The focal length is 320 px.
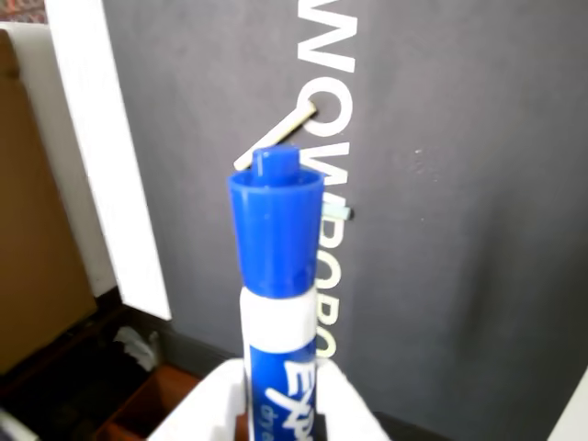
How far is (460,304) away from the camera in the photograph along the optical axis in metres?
0.24

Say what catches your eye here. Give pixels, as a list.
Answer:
- marker (275, 275)

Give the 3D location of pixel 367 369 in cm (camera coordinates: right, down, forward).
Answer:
(7.0, 13.5, 29.9)

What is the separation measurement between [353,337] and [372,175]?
152 millimetres

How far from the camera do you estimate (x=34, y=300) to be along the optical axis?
422 millimetres

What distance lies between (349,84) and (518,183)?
0.12 meters

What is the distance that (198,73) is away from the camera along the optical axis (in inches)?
9.87

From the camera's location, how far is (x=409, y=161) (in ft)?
0.70

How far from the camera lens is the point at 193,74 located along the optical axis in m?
0.25

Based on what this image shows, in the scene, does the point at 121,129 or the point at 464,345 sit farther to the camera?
the point at 121,129

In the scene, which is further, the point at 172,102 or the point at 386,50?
the point at 172,102

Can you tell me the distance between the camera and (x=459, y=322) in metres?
0.24

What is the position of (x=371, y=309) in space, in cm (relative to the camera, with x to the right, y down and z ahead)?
(6.7, 7.1, 27.0)

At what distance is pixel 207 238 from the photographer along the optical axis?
31.9 centimetres

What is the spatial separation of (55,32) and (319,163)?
11.14 inches

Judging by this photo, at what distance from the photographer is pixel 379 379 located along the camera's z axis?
0.973 feet

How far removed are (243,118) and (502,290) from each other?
22.5 cm

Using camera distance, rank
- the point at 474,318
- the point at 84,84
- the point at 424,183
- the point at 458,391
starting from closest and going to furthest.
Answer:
the point at 424,183, the point at 474,318, the point at 458,391, the point at 84,84
